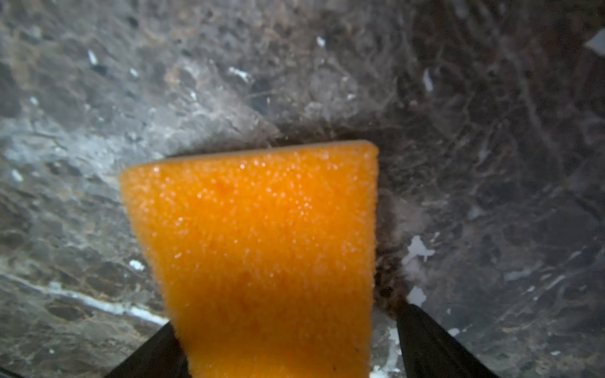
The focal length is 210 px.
| deeper of pixel (161, 74) and pixel (374, 308) | Pixel (374, 308) |
| straight-line distance pixel (105, 172) to pixel (400, 285) | 123 millimetres |
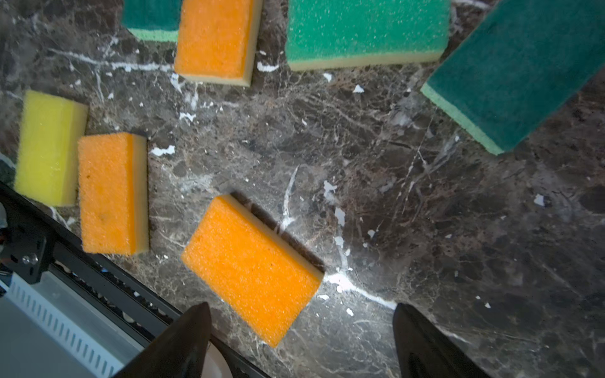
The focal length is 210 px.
| deeper of pixel (421, 363) and pixel (292, 104) | Pixel (292, 104) |
| straight-line distance pixel (421, 363) to pixel (347, 312) | 116 millimetres |
